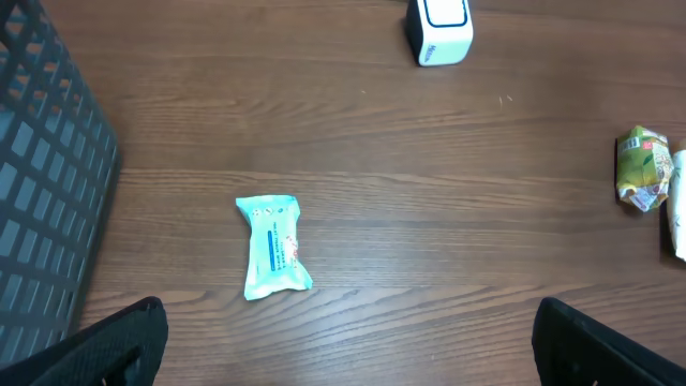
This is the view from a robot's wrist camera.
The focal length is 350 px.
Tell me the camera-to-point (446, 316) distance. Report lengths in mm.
About 435 mm.
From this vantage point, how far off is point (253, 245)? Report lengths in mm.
About 408 mm.
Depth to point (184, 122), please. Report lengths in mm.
About 501 mm.
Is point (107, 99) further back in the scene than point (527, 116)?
No.
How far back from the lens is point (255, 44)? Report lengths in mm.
About 575 mm.
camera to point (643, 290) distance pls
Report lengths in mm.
About 482 mm.
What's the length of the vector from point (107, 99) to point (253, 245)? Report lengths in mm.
About 322 mm.
